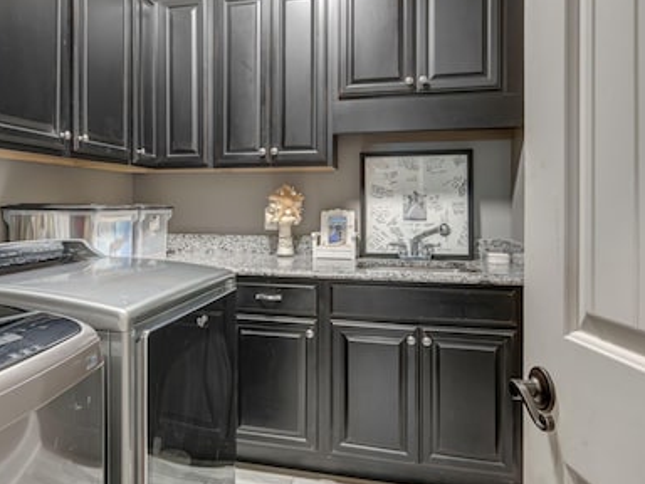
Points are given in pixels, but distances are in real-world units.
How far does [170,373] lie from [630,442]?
3.37 feet

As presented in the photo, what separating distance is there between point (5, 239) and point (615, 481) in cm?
209

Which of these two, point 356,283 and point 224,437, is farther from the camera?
point 356,283

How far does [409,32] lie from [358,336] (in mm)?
1495

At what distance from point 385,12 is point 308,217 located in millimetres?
1178

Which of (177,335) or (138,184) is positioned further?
(138,184)

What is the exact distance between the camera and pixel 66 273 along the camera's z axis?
4.78 ft

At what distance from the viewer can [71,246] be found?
1766 mm

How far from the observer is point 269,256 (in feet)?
9.39

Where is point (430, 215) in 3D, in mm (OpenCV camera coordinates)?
(572, -151, 2775)

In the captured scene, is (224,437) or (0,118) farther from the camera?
(224,437)

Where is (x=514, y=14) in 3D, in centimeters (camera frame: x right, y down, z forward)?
(88, -107, 236)

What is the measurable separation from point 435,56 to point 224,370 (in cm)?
178

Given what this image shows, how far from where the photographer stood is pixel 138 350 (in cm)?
115

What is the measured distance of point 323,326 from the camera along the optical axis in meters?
2.32

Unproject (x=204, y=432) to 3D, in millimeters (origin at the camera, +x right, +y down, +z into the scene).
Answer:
(-376, 589, 1520)

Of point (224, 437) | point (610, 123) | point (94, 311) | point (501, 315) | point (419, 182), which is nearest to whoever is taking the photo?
point (610, 123)

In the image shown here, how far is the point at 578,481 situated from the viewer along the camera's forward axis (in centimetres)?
74

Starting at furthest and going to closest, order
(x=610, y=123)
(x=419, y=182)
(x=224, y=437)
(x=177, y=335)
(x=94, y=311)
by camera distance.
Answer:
1. (x=419, y=182)
2. (x=224, y=437)
3. (x=177, y=335)
4. (x=94, y=311)
5. (x=610, y=123)

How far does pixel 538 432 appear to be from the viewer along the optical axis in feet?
2.85

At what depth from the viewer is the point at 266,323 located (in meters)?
2.35

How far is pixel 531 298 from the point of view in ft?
2.88

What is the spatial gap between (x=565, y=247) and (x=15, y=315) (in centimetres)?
100
